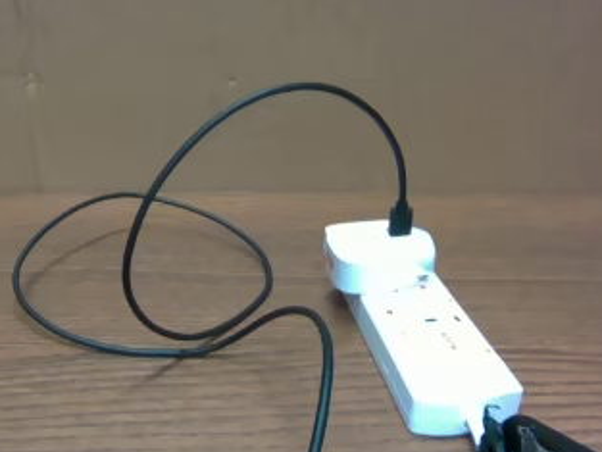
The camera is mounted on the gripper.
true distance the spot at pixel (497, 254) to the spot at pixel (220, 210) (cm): 24.0
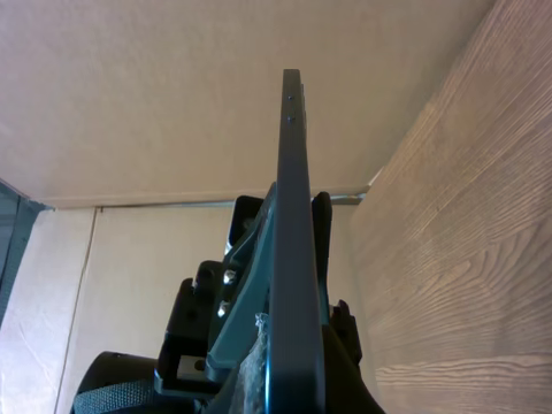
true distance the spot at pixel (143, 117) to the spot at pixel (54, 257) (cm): 51.2
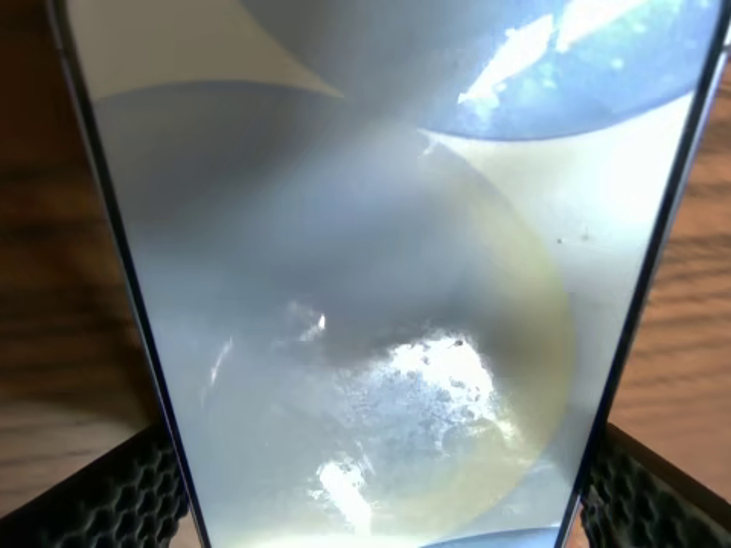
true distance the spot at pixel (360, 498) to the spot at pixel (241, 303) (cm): 4.7
